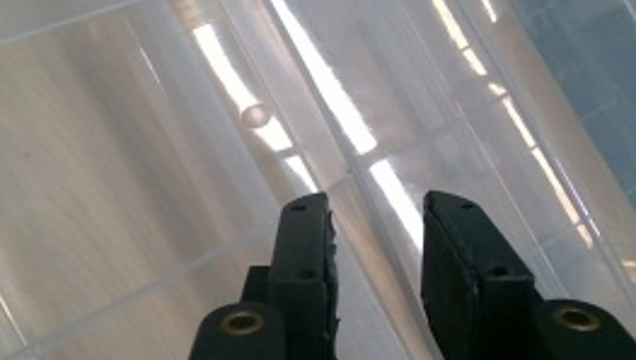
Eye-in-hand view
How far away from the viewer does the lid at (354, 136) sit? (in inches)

12.0 in

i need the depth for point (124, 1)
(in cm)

28.9 cm

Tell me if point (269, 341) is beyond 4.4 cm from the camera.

yes

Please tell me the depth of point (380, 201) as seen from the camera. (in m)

0.301 m

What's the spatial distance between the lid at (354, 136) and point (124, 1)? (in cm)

14.5 cm

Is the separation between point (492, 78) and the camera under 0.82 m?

yes

